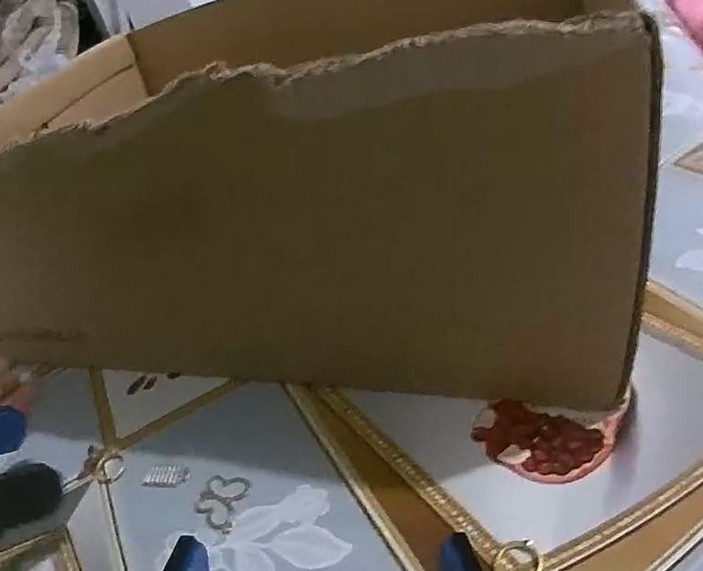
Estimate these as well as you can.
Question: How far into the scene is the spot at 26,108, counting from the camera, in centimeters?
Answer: 27.1 cm

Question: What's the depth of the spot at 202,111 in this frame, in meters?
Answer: 0.128 m

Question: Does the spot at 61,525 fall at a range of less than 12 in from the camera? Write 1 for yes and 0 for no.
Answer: 1

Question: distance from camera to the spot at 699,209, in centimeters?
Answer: 21.0 cm

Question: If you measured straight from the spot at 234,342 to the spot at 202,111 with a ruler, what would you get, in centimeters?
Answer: 8.6 cm

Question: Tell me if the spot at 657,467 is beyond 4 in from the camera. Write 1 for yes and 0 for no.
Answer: 1

